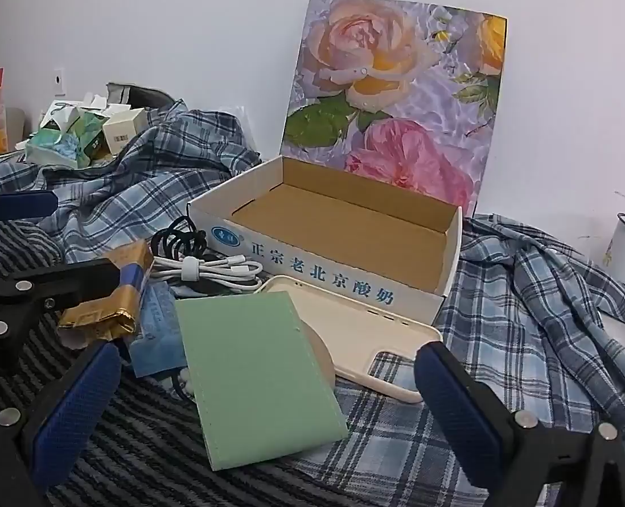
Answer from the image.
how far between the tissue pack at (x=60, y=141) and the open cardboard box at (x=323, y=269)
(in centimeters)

~42 cm

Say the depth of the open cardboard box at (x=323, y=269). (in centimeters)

~27 cm

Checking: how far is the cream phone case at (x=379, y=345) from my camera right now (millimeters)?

~241 mm

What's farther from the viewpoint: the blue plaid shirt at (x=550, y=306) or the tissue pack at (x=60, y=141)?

The tissue pack

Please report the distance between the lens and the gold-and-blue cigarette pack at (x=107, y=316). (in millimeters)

~170 mm

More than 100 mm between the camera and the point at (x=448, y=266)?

Yes

